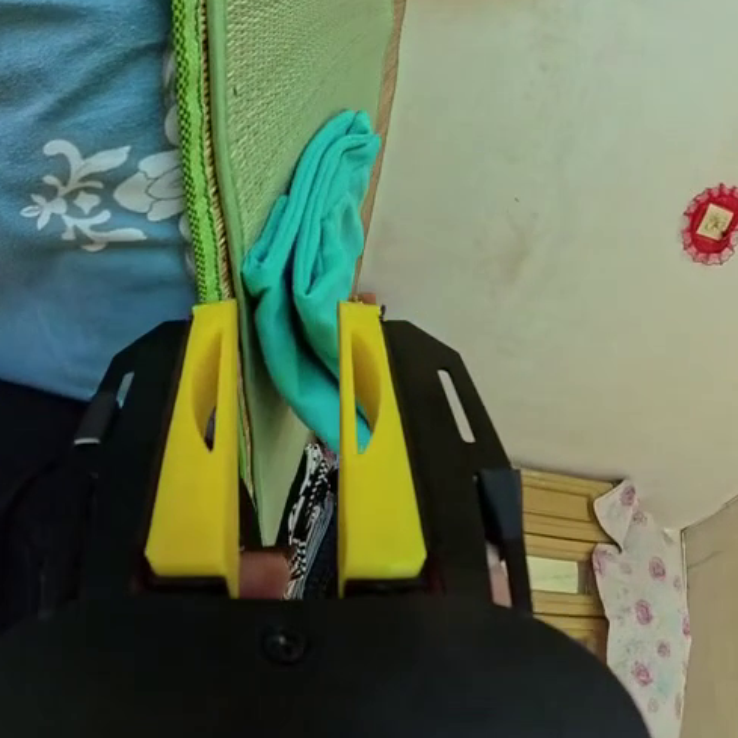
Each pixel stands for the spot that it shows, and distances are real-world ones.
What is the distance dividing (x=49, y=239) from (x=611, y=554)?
9.583 ft

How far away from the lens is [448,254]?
62.22 inches

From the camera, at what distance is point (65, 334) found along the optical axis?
24.4 centimetres

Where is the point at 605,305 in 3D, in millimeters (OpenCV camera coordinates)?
(979, -231, 1616)

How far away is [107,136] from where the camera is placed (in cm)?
13.6

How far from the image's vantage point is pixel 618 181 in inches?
48.71

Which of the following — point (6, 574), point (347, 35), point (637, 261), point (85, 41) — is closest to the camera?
point (85, 41)

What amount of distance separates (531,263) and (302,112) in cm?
141.4

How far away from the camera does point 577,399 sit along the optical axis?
6.811ft

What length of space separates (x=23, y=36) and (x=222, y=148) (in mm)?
102

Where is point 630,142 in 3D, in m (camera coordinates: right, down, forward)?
(0.880, -0.683, 1.132)

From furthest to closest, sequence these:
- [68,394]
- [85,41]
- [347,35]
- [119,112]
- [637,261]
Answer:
[637,261] → [347,35] → [68,394] → [119,112] → [85,41]

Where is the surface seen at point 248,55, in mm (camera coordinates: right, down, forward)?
(-55, -158, 171)

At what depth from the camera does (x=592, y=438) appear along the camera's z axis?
2.304m

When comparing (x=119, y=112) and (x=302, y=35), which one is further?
(x=302, y=35)

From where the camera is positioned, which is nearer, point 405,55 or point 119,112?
point 119,112

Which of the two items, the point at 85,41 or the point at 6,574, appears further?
the point at 6,574

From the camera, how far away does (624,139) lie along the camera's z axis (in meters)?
1.129

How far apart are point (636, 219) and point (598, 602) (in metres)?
2.053

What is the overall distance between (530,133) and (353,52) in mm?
939

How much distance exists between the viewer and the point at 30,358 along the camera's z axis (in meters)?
0.278

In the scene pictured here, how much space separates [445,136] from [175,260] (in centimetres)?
128.7

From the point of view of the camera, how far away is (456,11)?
930 mm
